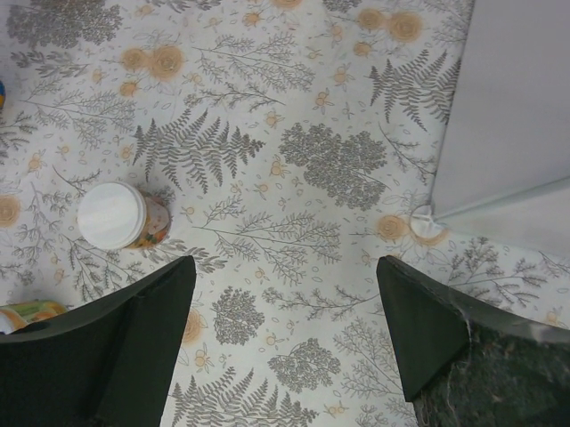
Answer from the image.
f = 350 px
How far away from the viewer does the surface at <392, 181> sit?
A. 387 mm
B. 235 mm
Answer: A.
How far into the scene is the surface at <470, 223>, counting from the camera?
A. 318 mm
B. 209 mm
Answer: A.
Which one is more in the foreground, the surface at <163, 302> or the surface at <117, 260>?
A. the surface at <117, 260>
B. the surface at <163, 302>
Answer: B.
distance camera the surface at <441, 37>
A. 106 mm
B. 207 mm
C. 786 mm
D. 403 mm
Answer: D.
